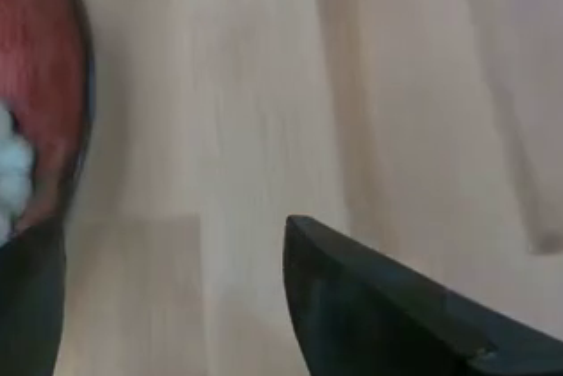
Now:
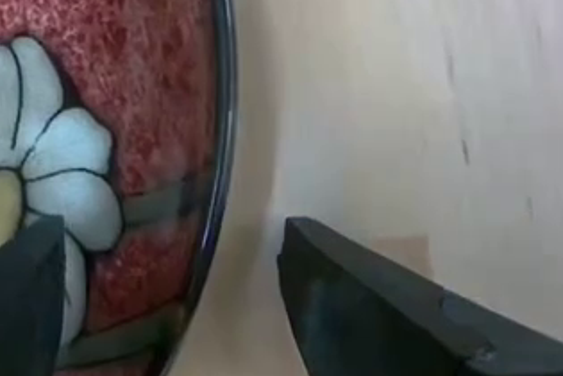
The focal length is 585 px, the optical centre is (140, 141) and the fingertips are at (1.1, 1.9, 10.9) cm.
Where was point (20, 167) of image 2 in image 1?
out of view
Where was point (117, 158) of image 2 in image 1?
[36, 165]
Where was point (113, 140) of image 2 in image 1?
[35, 155]
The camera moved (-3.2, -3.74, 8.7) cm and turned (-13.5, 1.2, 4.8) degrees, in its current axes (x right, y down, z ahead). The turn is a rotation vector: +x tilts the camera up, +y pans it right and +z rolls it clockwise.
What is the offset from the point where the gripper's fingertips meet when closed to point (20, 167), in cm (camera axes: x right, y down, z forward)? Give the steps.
Same point in image 1: out of view, so can't triangulate
Depth by eye ≈ 11.6 cm
Right of the camera = (x - centre x) × depth / focal length = (20 - 140) × 11.6 / 585 = -2.4 cm
Down from the camera = (y - centre y) × depth / focal length = (167 - 141) × 11.6 / 585 = 0.5 cm
From the fingertips = (right, down, depth) - fingertips = (-2.4, 0.5, 11.6) - (1.1, 1.9, 10.9) = (-3.5, -1.4, 0.7) cm
Between the fingers? maybe
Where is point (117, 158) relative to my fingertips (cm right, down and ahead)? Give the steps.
Same point in image 1: (36, 165)
Lens distortion: small
With the camera's turn undone = (36, 165) rotated by (13.5, -1.2, -4.8) degrees = (18, 35)
Disparity in y = 35 - 158 = -123 px
Pixels from centre = 35 - 141 = -106 px
Depth = (focal length × move down - pixels from centre × move ahead) / disparity = (585 × (-3.74) - (-106) × 8.7) / (-123) = (-2187.9 - (-922.2)) / (-123) = -1265.7 / (-123) = 10.3 cm
Right of the camera = (x - centre x) × depth / focal length = (117 - 140) × 10.3 / 585 = -0.4 cm
Down from the camera = (y - centre y) × depth / focal length = (158 - 141) × 10.3 / 585 = 0.3 cm
From the fingertips = (right, down, depth) - fingertips = (-0.4, 0.3, 10.3) - (1.1, 1.9, 10.9) = (-1.5, -1.6, -0.6) cm
Between the fingers? maybe
